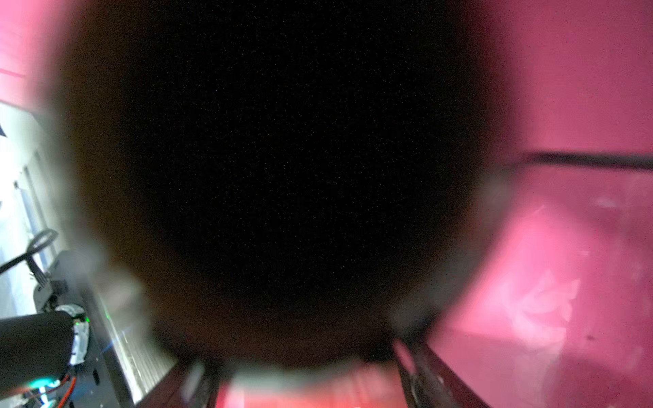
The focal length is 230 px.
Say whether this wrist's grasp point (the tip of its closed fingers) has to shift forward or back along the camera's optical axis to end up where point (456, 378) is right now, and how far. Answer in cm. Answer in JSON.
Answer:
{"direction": "back", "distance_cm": 3.0}

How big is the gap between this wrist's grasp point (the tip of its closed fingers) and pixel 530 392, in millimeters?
124

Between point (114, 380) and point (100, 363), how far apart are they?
0.078ft

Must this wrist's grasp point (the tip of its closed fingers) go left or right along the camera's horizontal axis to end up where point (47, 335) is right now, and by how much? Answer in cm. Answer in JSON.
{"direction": "left", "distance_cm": 25.2}

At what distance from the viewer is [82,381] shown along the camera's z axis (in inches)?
8.86

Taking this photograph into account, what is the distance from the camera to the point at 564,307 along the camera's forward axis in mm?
121

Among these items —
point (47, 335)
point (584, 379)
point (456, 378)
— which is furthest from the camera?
point (47, 335)

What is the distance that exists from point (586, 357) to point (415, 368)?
0.357ft

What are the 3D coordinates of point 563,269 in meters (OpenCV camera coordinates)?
(0.134, 0.032, 0.124)

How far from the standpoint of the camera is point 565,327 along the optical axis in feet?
0.393

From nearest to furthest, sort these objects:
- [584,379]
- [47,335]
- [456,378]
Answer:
[456,378] < [584,379] < [47,335]

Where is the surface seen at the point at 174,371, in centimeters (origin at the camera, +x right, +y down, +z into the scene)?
(-4.1, 4.5, 6.7)

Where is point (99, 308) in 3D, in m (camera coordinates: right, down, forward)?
(-0.236, 0.105, 0.249)

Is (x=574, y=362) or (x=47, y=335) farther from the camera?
(x=47, y=335)

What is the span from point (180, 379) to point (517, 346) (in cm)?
16.4

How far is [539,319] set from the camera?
0.124m

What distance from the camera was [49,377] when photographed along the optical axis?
8.22 inches

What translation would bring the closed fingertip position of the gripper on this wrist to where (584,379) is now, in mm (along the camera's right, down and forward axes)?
(133, 30, 18)

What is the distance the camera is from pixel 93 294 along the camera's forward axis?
257 millimetres

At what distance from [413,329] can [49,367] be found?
1.035 ft

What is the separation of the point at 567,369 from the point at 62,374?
0.390 meters

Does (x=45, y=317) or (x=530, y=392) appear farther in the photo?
(x=45, y=317)

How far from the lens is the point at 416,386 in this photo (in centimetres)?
7.9

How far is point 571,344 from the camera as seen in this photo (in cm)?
11.8

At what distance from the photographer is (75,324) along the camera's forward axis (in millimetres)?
235
